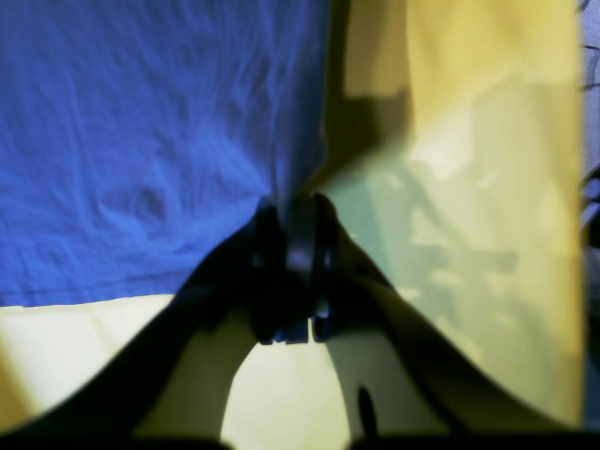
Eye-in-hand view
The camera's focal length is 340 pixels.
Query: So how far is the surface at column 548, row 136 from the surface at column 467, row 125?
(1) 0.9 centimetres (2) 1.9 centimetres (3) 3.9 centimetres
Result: (3)
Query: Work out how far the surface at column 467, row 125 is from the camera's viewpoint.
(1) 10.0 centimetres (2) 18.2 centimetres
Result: (2)
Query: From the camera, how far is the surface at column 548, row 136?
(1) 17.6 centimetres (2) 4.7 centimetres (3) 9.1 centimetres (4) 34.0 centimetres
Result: (1)
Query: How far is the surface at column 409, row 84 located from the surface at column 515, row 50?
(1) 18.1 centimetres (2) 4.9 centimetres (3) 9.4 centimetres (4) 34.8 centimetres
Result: (2)
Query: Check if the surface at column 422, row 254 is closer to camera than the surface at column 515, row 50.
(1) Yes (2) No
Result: (2)
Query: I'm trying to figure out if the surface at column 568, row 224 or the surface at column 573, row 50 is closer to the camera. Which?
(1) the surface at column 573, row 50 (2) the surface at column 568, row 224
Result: (1)
